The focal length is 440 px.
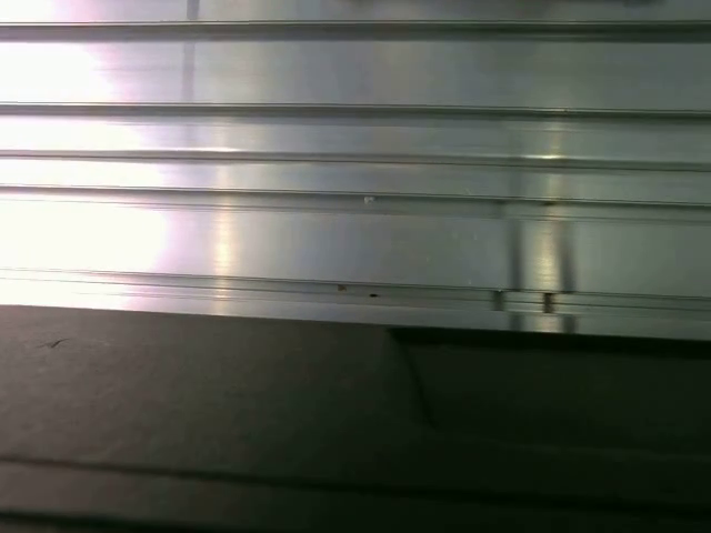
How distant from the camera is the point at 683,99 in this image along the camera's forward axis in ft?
0.612

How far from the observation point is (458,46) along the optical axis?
7.37 inches

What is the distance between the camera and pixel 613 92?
0.616 feet

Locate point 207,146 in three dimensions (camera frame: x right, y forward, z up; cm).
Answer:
(-6.8, 20.1, 5.8)

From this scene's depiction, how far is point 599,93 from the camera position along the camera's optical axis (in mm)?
188

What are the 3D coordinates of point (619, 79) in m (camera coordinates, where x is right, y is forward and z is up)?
(0.113, 0.187, 0.083)

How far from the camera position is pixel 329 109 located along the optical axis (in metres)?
0.190

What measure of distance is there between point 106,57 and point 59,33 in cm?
2.4

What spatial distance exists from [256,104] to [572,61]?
5.44 inches

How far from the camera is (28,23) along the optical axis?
0.648 feet

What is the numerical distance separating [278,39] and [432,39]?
0.067 meters

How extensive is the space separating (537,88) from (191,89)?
151mm

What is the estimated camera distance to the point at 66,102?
0.198 meters

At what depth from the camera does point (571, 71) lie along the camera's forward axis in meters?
0.188

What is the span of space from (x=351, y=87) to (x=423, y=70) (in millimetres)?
32

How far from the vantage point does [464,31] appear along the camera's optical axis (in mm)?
187

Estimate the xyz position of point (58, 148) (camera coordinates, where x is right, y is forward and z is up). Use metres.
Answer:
(-0.141, 0.205, 0.059)

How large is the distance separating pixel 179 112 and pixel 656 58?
0.208 meters
